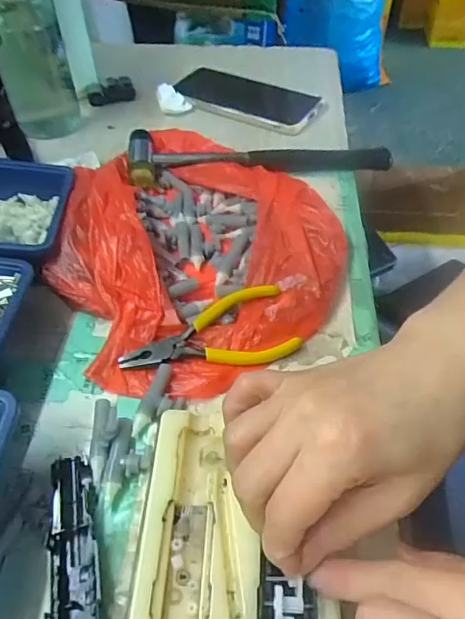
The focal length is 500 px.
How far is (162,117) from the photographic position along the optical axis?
1.737ft

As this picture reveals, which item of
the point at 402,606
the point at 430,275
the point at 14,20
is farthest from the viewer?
the point at 430,275

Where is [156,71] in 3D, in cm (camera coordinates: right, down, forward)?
(-10.5, -33.0, 69.1)

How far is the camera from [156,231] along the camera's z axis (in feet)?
1.305

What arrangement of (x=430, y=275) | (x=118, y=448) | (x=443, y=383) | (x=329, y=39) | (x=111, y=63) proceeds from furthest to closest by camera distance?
(x=329, y=39) > (x=430, y=275) > (x=111, y=63) > (x=118, y=448) > (x=443, y=383)

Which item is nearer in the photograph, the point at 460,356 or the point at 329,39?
the point at 460,356

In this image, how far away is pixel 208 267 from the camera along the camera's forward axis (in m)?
0.375

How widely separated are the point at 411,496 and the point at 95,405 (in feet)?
0.585

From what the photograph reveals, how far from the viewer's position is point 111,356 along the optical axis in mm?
318

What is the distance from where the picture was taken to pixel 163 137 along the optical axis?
45.3 centimetres

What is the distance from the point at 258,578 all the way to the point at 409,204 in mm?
904

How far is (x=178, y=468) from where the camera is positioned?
0.832ft

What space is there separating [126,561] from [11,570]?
0.179 feet

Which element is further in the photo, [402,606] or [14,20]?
[14,20]

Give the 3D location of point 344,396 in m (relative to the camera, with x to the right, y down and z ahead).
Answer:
(0.045, 0.035, 0.201)

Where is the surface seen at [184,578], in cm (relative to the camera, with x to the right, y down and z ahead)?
(-2.2, 12.2, 22.6)

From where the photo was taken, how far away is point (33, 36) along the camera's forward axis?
0.449 metres

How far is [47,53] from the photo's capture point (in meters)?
0.470

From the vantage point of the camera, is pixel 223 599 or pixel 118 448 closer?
pixel 223 599

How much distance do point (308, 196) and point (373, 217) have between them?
2.181ft

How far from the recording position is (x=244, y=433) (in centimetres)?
21.4

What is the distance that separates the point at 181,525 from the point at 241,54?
610 mm

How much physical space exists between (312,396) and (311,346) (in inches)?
5.01
